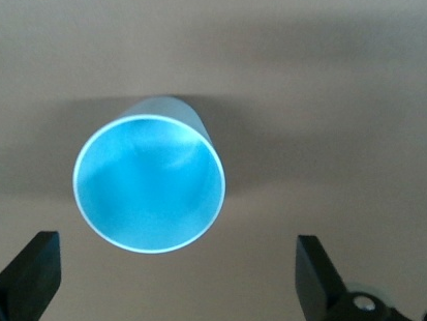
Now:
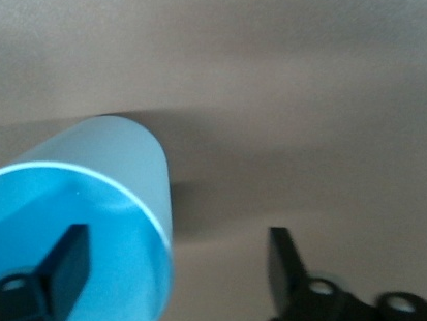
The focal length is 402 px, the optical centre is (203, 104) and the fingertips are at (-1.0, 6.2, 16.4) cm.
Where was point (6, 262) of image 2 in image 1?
[107, 196]
